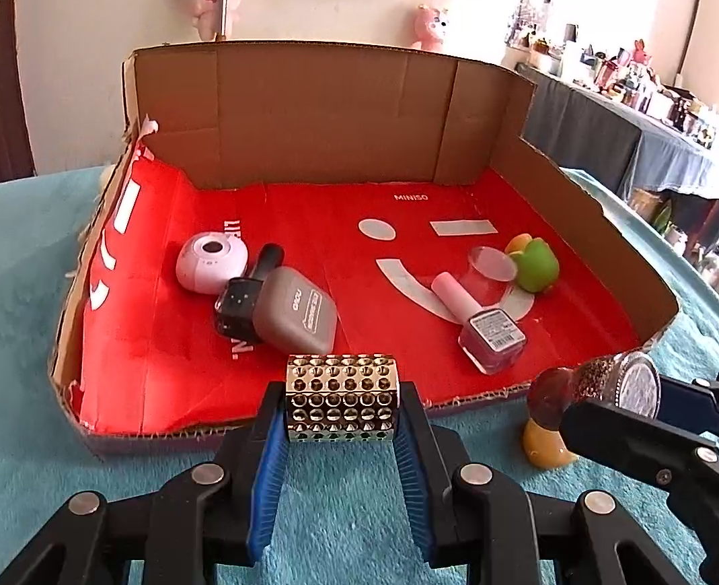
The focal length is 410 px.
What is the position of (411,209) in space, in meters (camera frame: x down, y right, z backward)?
(-0.078, 0.049, -0.387)

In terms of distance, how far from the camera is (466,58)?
33.6 cm

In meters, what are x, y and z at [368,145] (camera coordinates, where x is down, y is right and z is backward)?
(-0.139, 0.009, -0.377)

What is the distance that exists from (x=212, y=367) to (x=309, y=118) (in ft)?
0.770

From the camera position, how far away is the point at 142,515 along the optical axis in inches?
2.60

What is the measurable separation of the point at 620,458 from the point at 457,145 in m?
0.362

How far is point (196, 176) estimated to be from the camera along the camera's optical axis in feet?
1.137

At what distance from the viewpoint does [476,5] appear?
1233mm

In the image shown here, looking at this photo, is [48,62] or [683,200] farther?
[683,200]

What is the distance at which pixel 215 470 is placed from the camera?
0.257 ft

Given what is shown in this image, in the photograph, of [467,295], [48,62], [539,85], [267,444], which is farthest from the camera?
[539,85]

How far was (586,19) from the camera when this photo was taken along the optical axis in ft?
4.423

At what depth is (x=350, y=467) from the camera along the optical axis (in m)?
0.194

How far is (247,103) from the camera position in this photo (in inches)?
12.48

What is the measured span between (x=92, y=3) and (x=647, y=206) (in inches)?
98.89

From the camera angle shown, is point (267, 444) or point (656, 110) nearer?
point (267, 444)

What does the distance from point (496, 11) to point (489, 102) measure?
1321mm

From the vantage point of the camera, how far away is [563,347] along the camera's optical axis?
27.6cm

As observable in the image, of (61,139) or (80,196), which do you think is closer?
(80,196)

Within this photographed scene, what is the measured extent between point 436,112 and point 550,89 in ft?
4.180

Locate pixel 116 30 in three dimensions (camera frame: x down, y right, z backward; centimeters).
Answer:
(-82.6, -75.2, -94.6)

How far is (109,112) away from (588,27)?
78.33 inches

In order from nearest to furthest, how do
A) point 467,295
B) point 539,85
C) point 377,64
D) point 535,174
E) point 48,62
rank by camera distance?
point 467,295 → point 377,64 → point 535,174 → point 48,62 → point 539,85
